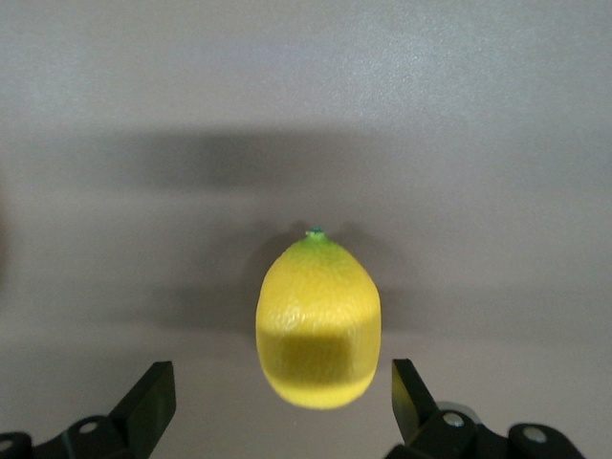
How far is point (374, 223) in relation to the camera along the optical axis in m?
0.203

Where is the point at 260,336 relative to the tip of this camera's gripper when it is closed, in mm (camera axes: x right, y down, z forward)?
(-12, -10, 12)

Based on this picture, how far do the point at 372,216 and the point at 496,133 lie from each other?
0.244 feet

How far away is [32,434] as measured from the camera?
27.3 cm

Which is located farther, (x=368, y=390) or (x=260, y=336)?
(x=368, y=390)

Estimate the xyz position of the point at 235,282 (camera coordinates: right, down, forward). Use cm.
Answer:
(-4.3, 3.1, 22.1)

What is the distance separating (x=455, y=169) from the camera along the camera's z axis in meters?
0.191

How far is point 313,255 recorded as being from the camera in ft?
0.572

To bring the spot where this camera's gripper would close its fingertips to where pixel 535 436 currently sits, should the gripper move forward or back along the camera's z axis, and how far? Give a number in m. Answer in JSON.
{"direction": "back", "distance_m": 0.070}

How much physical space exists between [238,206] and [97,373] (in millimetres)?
160

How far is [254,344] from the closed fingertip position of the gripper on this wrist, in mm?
74

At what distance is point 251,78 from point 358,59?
0.054 metres

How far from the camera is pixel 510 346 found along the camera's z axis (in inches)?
8.65

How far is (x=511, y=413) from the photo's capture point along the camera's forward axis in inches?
9.24

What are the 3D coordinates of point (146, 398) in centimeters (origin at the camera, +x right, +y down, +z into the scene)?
(-5.4, 5.6, 12.3)

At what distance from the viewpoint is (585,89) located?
175mm

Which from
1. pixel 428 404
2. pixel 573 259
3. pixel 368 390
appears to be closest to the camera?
pixel 428 404

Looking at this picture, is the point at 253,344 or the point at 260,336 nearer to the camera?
the point at 260,336

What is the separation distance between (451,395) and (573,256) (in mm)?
110

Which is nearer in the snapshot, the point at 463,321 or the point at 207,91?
the point at 207,91

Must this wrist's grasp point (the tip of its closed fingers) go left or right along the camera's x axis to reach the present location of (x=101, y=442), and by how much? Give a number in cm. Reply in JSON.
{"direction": "left", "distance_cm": 4.4}

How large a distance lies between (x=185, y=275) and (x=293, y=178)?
8.9cm

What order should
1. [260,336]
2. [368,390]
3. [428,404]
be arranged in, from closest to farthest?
[428,404] < [260,336] < [368,390]

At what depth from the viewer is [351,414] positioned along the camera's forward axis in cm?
24.4

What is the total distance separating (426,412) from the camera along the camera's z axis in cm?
11.3

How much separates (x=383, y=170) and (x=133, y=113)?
0.136 meters

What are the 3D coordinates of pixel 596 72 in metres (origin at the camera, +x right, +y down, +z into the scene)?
(0.136, -0.075, 0.173)
